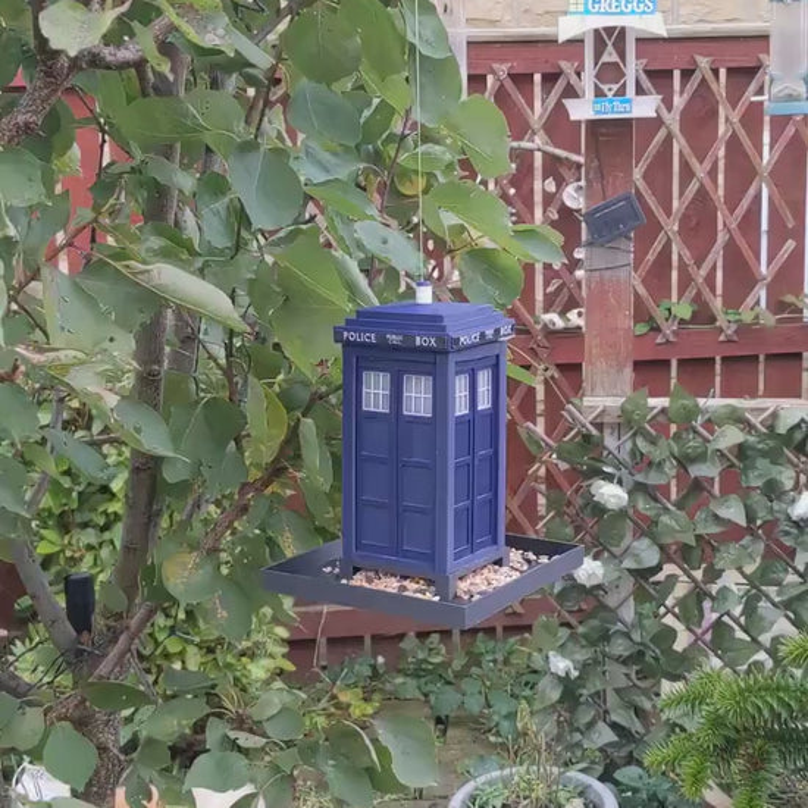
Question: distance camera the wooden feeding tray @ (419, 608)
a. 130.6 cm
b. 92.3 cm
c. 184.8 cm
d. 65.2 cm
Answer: c

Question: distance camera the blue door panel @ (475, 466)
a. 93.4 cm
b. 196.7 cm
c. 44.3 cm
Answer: b

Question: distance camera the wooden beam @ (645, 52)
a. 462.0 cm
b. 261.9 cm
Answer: a

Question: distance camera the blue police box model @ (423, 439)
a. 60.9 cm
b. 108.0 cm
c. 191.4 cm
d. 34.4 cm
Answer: c

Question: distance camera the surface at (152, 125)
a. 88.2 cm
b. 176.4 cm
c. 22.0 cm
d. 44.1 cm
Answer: b

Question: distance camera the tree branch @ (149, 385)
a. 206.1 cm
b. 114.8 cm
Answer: a

